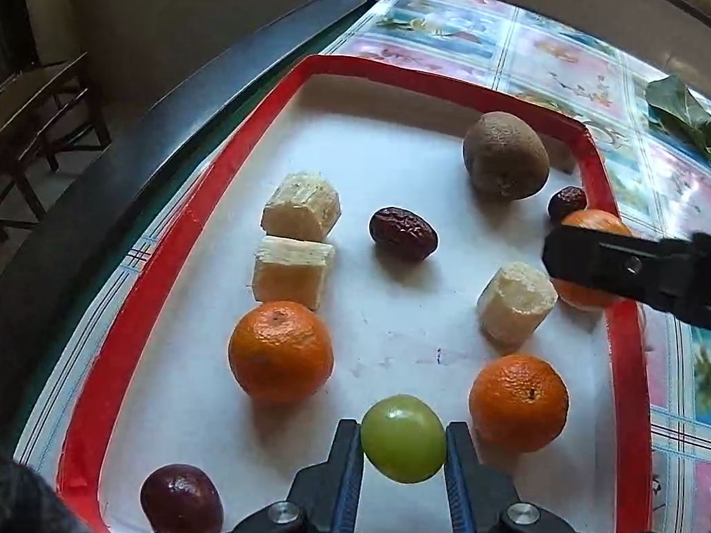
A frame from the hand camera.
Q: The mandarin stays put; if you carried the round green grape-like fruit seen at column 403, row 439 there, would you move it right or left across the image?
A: right
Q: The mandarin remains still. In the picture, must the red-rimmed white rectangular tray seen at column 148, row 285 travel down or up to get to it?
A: down
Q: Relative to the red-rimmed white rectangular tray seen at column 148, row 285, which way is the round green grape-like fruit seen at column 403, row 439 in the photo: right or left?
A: right
